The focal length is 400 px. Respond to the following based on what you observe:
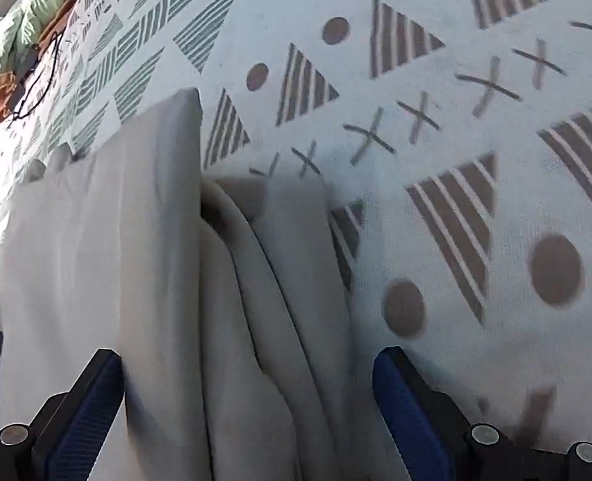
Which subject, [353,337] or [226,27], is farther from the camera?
[226,27]

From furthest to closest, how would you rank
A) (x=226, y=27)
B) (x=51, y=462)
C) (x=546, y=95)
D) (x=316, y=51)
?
(x=226, y=27) > (x=316, y=51) > (x=546, y=95) > (x=51, y=462)

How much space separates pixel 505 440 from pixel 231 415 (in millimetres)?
64

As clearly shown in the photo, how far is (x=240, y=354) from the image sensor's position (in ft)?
0.318

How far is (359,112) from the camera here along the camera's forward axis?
0.131m

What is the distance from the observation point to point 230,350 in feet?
0.318

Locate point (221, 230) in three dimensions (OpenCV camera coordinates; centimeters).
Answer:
(-2.3, -0.3, 12.0)

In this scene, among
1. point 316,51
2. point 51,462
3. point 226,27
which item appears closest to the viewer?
point 51,462

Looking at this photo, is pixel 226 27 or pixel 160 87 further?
pixel 160 87

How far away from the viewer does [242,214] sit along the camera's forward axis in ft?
0.402

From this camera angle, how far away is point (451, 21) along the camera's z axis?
11.4 cm

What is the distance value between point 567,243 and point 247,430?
9.0cm

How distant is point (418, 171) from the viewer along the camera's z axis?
11.2 cm

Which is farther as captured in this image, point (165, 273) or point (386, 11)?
point (386, 11)

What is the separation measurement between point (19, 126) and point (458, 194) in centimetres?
74.6

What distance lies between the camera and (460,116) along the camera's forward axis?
0.106m

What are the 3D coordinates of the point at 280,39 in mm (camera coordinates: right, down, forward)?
(-5, -94, 168)

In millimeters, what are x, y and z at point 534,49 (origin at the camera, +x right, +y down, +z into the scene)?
(72, -56, 92)

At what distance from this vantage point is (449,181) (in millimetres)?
104

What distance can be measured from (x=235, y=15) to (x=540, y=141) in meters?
0.177

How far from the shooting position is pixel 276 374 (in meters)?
0.099

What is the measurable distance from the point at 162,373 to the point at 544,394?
9.5 cm

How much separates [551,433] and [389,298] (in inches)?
2.32
